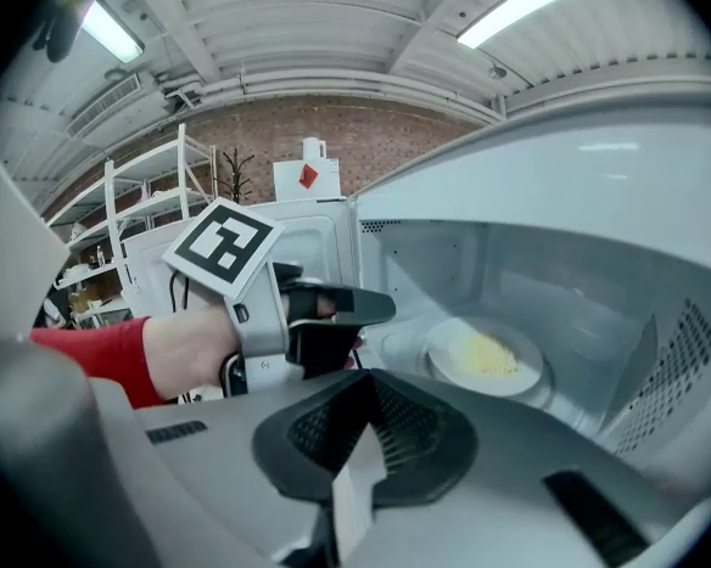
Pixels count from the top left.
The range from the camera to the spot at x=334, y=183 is 1.48 meters.
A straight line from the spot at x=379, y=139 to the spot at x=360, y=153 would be 0.33 meters long.
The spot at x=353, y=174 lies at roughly 2.06 meters from the camera.
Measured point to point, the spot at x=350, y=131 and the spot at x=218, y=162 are 1.68 meters apart.
